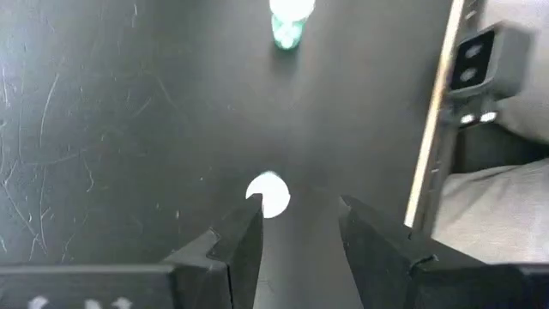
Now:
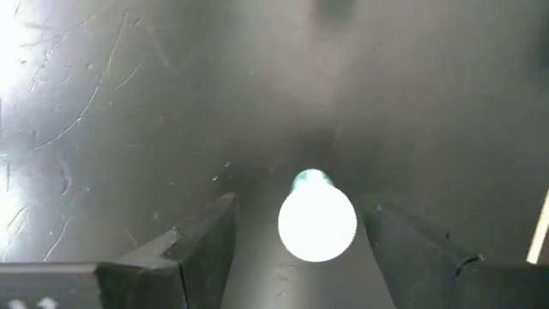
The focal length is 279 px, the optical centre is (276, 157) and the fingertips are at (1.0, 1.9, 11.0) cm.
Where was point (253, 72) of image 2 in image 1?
[229, 106]
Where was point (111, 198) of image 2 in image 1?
[123, 195]
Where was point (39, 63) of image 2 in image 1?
[73, 96]
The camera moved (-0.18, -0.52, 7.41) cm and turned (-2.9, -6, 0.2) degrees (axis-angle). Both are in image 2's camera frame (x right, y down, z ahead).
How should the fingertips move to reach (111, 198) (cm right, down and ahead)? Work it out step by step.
Same point in image 1: (123, 195)
Lens distortion: small
With the camera's turn undone = (123, 195) rotated by (2.9, 6, -0.2) degrees = (160, 180)
Parallax in x = 160 - 111 = 49 px
Pixels from centre = 160 - 276 = -116 px
Depth = (focal length × move right - pixels from centre × move ahead) / parallax = (279 × (-0.18) - (-116) × 7.41) / 49 = (-50.22 - (-859.56)) / 49 = 809.34 / 49 = 16.5 cm
Right of the camera ≈ -9.9 cm
Down from the camera ≈ 2.5 cm
Offset = (right, down, depth) - fingertips = (-9.9, 2.5, 16.5) - (1.0, 1.9, 11.0) = (-10.9, 0.6, 5.5) cm
Between the fingers? no
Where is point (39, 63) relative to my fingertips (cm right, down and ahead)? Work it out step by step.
Same point in image 1: (73, 96)
Lens distortion: small
With the camera's turn undone = (73, 96) rotated by (2.9, 6, -0.2) degrees = (112, 86)
Parallax in x = 112 - 39 = 73 px
Pixels from centre = 112 - 276 = -164 px
Depth = (focal length × move right - pixels from centre × move ahead) / parallax = (279 × (-0.18) - (-164) × 7.41) / 73 = (-50.22 - (-1215.24)) / 73 = 1165.02 / 73 = 16.0 cm
Right of the camera ≈ -13.8 cm
Down from the camera ≈ -5.4 cm
Offset = (right, down, depth) - fingertips = (-13.8, -5.4, 16.0) - (1.0, 1.9, 11.0) = (-14.8, -7.3, 5.0) cm
Between the fingers? no
